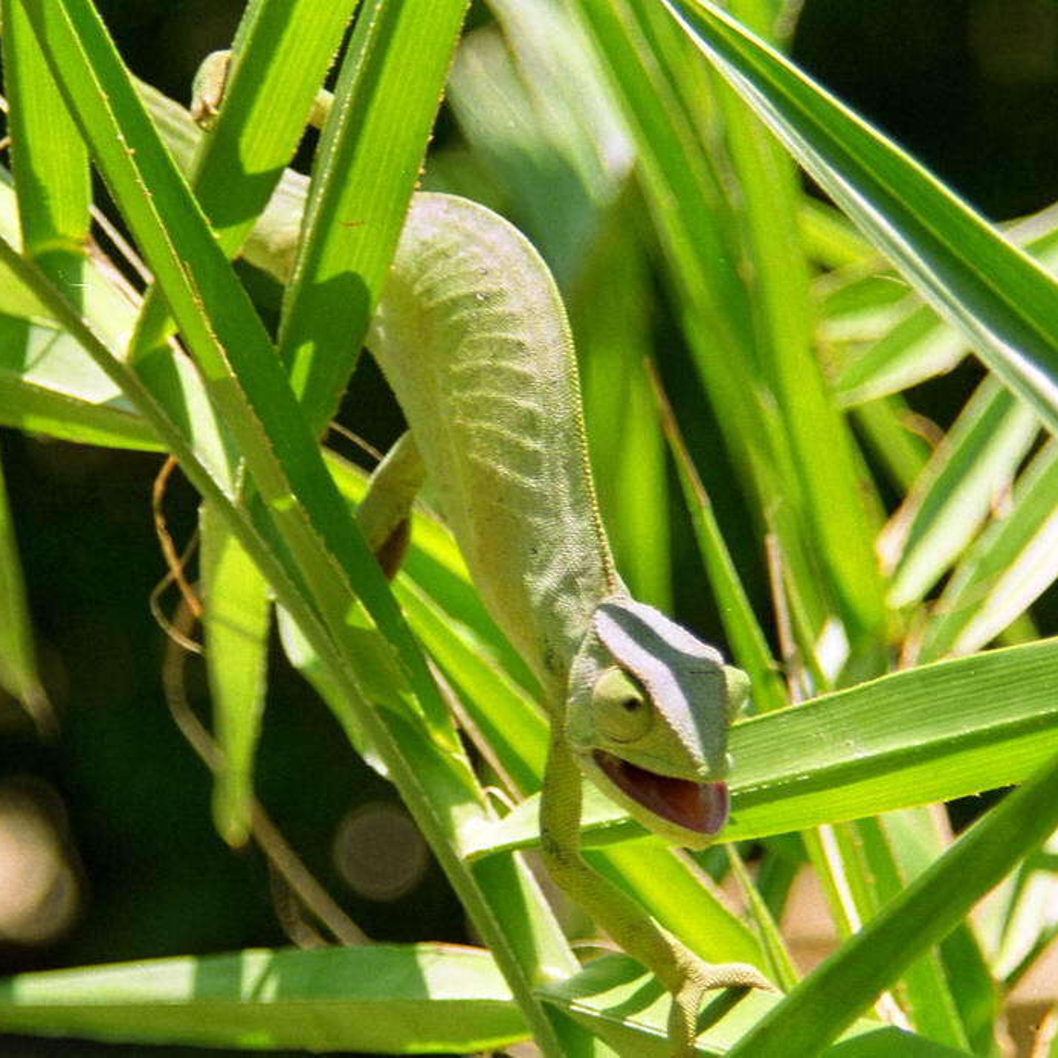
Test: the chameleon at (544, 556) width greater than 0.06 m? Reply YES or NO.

NO

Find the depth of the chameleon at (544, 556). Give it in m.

0.330

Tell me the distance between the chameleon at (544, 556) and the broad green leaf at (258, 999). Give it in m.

0.068

